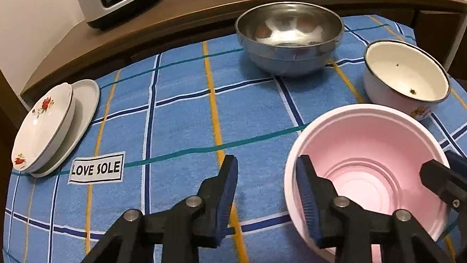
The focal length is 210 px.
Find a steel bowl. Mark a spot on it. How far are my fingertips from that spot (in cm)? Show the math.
Where the fingertips would meet: at (264, 161), depth ~ 13.1 cm
Steel bowl: at (288, 34), depth ~ 27.4 cm
Forward = object depth - fingertip depth = 27.4 - 13.1 = 14.3 cm
Right of the fingertips ~ 3.3 cm
Down from the fingertips ~ -13.2 cm
Straight-line distance = sqrt(forward**2 + right**2 + down**2) = sqrt(14.3**2 + 3.3**2 + (-13.2)**2) = 19.7 cm
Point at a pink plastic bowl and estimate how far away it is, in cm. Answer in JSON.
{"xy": [366, 162], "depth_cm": 15.9}
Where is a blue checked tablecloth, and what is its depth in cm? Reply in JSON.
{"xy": [180, 118], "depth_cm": 22.0}
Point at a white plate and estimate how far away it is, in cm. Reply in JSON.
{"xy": [87, 100], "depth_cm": 25.7}
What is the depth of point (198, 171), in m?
0.176
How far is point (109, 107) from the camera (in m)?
0.242
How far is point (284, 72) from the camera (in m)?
0.225
